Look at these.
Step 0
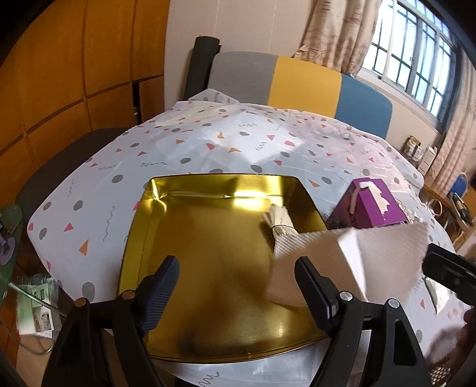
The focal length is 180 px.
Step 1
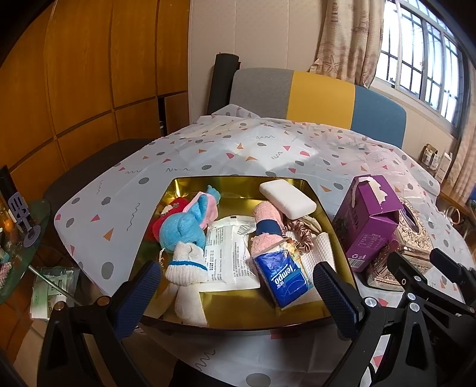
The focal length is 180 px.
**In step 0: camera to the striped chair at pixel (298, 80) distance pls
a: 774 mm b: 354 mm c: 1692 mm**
a

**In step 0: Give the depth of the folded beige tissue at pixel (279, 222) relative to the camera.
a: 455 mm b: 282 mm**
b

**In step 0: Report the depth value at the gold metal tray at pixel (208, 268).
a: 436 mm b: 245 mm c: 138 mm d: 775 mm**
b

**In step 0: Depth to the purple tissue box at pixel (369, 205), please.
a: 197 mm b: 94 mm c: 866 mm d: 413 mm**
a

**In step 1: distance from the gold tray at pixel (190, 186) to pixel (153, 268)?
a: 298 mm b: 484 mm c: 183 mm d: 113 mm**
a

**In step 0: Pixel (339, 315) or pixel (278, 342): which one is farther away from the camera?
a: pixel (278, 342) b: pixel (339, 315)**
a

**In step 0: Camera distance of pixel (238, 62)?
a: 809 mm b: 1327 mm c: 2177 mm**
a

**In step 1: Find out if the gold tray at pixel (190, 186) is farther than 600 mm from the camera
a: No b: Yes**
a

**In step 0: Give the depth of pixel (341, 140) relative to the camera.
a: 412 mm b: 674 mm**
b

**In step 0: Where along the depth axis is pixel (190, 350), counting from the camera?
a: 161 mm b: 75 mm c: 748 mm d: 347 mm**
a

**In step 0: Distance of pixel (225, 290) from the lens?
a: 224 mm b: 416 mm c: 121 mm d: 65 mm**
a

